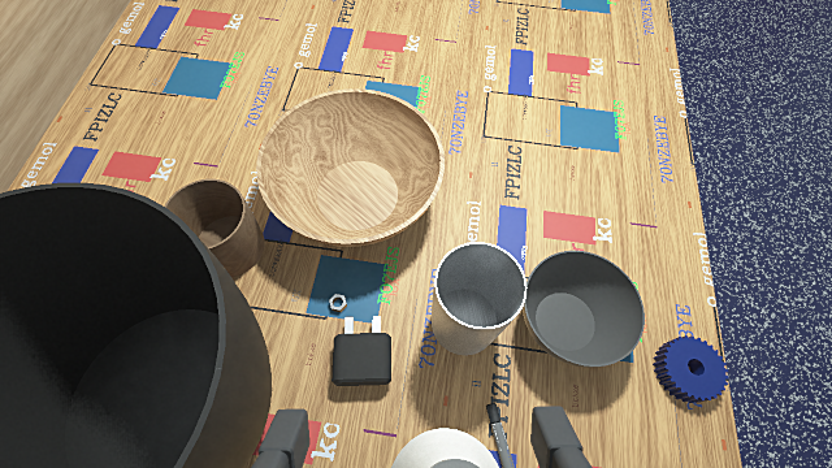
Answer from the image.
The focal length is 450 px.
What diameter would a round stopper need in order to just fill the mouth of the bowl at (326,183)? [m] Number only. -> 0.147
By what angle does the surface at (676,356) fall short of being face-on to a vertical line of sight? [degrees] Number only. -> 0
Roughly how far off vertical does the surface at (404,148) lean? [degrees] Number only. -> 38
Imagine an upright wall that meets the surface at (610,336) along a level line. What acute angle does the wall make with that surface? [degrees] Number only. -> 32
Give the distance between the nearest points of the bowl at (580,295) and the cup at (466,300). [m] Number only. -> 0.011
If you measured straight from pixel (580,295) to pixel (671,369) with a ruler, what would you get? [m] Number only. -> 0.085
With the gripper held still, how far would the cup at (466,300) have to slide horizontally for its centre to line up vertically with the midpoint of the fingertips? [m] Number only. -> 0.102
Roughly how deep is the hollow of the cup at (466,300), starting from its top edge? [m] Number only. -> 0.085
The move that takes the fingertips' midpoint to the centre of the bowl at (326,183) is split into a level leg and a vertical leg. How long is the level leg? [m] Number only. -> 0.218
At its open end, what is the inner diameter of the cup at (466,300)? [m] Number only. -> 0.057
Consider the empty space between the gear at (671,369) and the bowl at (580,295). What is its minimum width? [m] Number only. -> 0.036
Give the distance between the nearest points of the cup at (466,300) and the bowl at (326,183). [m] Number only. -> 0.046
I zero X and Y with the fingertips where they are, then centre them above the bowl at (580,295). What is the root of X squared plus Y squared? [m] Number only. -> 0.158
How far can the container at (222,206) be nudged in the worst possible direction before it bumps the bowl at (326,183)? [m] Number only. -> 0.014
